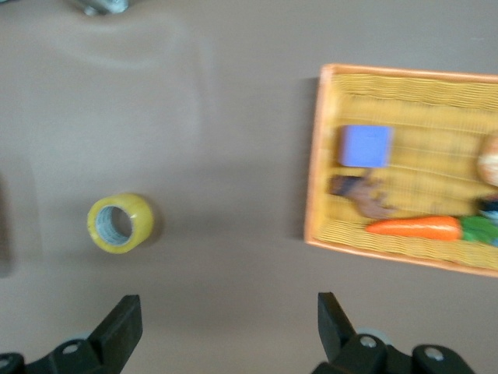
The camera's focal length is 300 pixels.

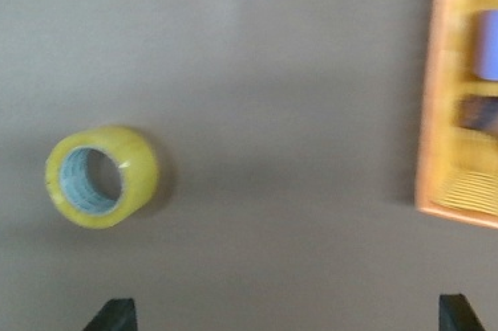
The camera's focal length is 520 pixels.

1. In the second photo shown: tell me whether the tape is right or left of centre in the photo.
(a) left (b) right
a
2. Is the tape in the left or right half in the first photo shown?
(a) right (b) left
b
